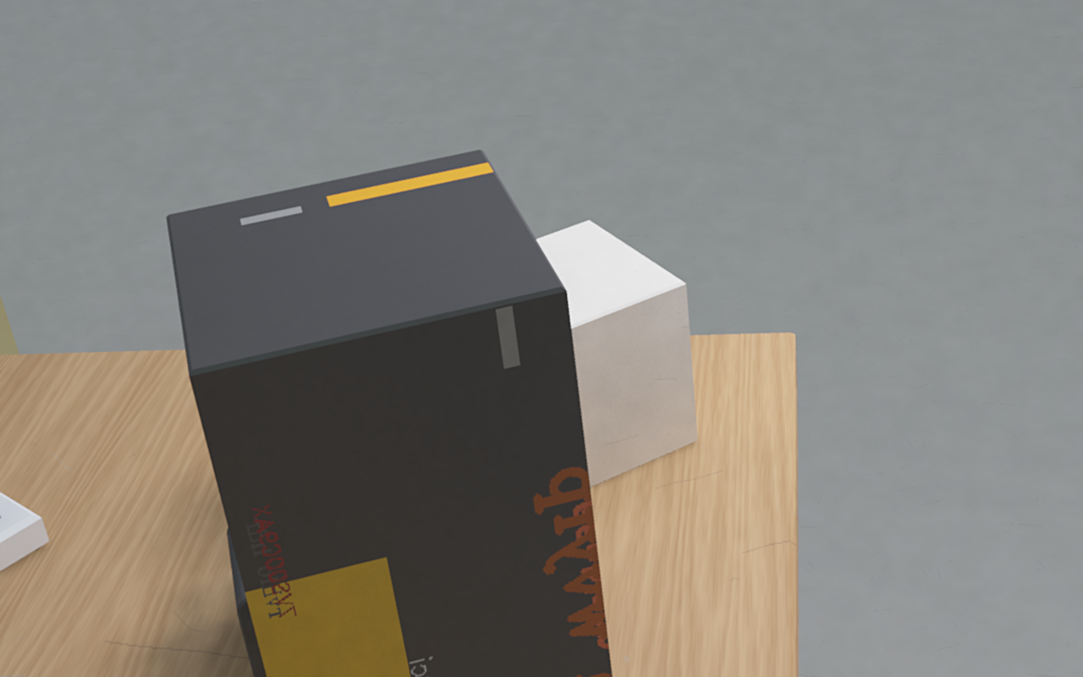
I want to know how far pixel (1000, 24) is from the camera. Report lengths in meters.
3.30 metres
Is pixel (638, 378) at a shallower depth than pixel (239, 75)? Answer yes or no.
Yes
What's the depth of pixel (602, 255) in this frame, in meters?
0.57 metres
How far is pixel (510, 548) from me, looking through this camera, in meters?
0.34 metres
